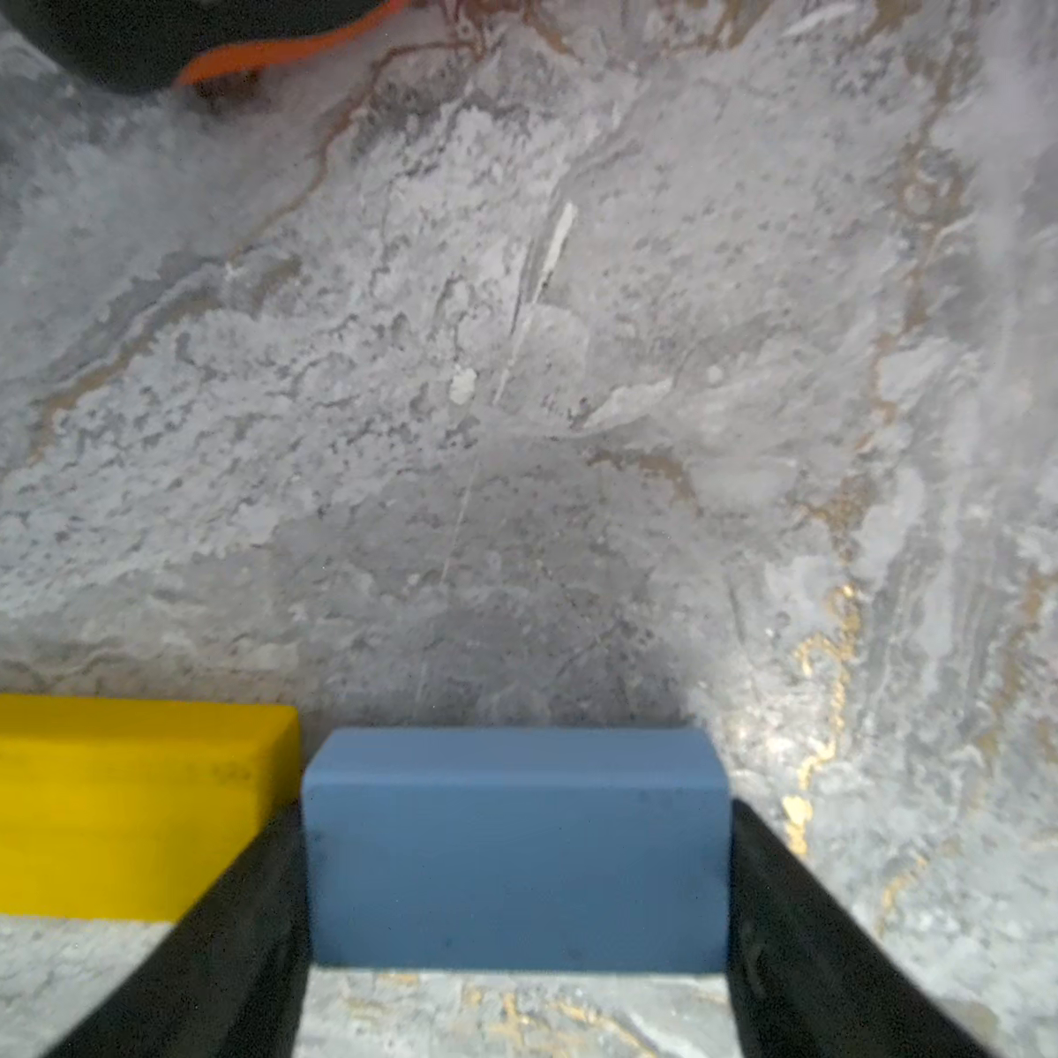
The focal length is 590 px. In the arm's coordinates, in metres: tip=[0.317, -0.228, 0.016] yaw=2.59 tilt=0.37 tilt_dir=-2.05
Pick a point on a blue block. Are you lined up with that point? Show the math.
Blue block: pixel (498, 847)
Going straight down, the gripper lands at: (519, 835)
Error right in the picture ≈ -0.002 m
Error up in the picture ≈ 0.007 m (measured in the arm's xy plane; from this camera angle, the point appears below the landing spot)
Picture right, in the arm's axes = (cos(yaw), sin(yaw)) = (cos(2.59), sin(2.59)) = (-0.852, 0.524)
Picture up, in the arm's axes = (-sin(yaw), cos(yaw)) = (-0.524, -0.852)
Move = error right * picture right + error up * picture up = -0.002 * (-0.852, 0.524) + 0.007 * (-0.524, -0.852) = (-0.002, -0.007) m
New position = tip + move = (0.317, -0.228) + (-0.002, -0.007) = (0.315, -0.235) m
Distance to move = sqrt((-0.002)^2 + (-0.007)^2) = 0.007 m
Lined up (within 0.02 m)? 0.007 < 0.02, so yes
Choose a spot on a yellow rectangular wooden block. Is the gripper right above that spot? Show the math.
Yellow rectangular wooden block: pixel (69, 806)
Going straight down, the gripper lands at: (519, 835)
Error right in the picture ≈ -0.069 m
Error up in the picture ≈ 0.007 m
Picture right, in the arm's axes = (cos(yaw), sin(yaw)) = (cos(2.59), sin(2.59)) = (-0.852, 0.524)
Picture up, in the arm's axes = (-sin(yaw), cos(yaw)) = (-0.524, -0.852)
Move = error right * picture right + error up * picture up = -0.069 * (-0.852, 0.524) + 0.007 * (-0.524, -0.852) = (0.055, -0.042) m
New position = tip + move = (0.317, -0.228) + (0.055, -0.042) = (0.372, -0.270) m
Distance to move = sqrt(0.055^2 + (-0.042)^2) = 0.069 m
Lined up (within 0.02 m)? 0.069 >= 0.02, so no
